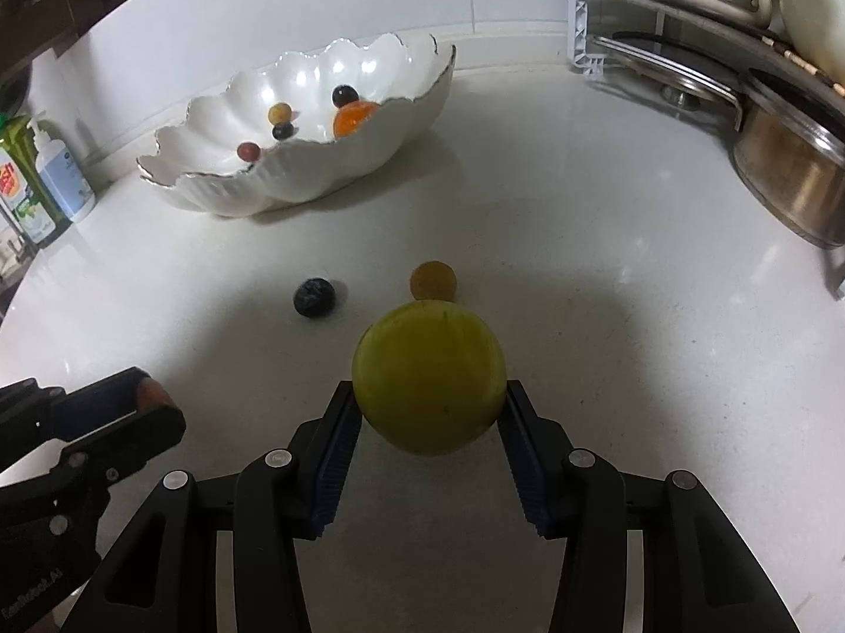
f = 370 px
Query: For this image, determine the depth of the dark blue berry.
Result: ~17.4 centimeters.
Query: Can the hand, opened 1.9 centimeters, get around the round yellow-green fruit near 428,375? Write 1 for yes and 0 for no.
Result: 0
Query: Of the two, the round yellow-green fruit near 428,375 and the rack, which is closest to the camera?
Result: The round yellow-green fruit.
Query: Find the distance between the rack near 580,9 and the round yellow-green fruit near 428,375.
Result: ~43.7 centimeters.
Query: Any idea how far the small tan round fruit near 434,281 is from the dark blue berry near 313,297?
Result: ~6.1 centimeters.
